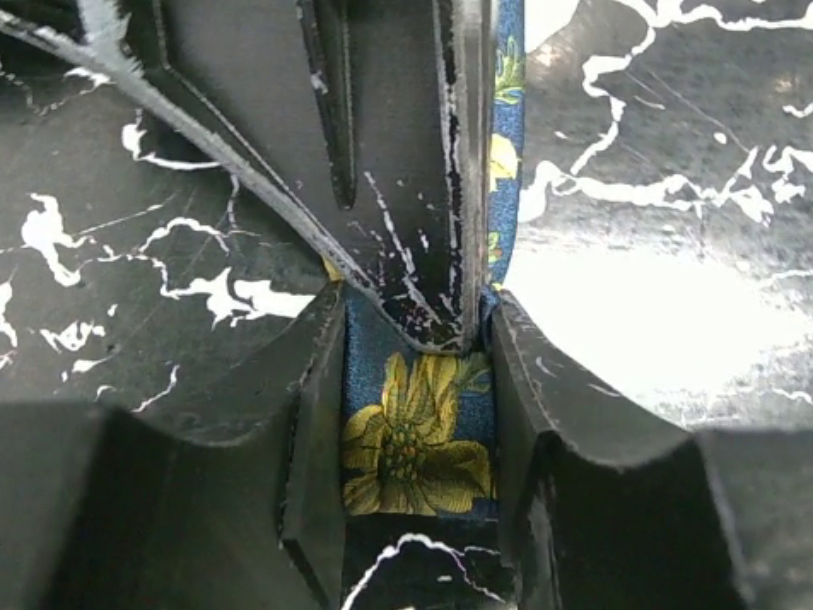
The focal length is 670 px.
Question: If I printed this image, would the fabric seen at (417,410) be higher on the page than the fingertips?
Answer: No.

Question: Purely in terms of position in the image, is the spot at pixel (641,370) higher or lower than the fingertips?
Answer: The spot at pixel (641,370) is lower in the image.

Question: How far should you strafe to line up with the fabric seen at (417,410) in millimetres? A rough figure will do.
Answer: Maybe 2 millimeters left.

